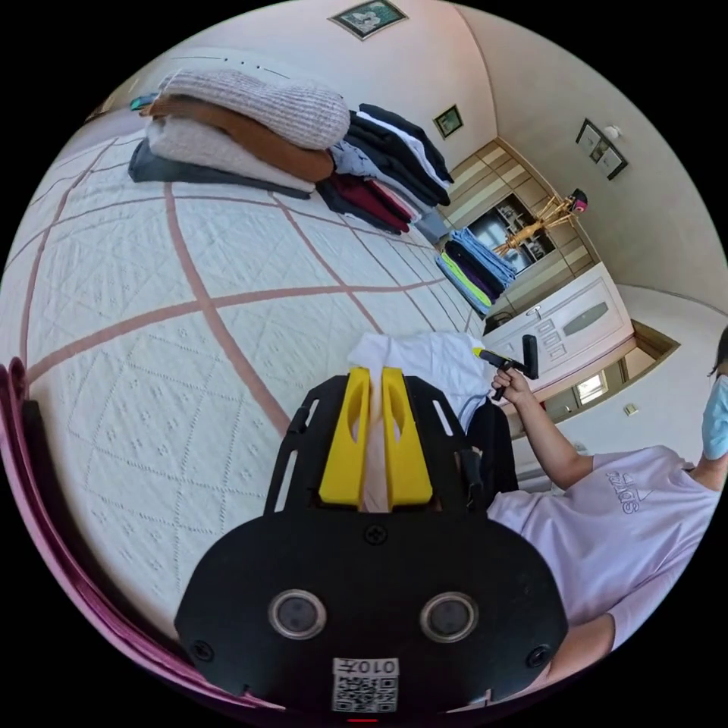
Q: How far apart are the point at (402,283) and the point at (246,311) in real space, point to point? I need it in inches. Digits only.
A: 15.5
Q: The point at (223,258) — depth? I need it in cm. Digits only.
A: 18.4
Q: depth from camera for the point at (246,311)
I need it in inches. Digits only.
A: 7.1
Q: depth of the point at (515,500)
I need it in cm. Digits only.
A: 34.3
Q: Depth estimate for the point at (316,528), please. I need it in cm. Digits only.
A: 4.7
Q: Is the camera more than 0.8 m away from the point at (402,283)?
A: No
